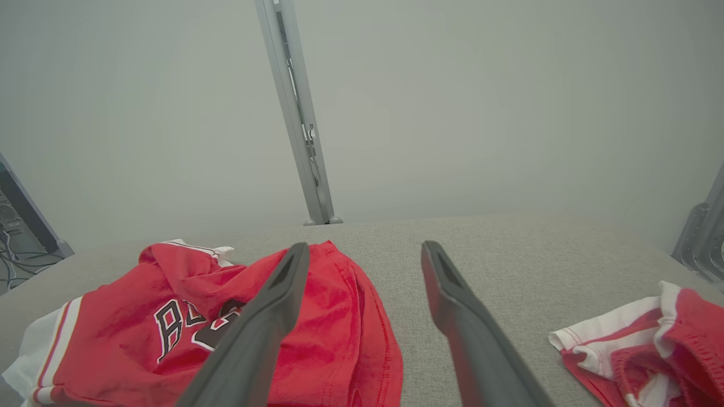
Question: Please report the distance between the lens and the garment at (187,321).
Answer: It's about 26.6 centimetres away.

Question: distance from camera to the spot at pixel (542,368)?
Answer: Around 21.8 centimetres.

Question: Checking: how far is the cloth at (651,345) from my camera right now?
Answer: I'd estimate 18.1 centimetres.

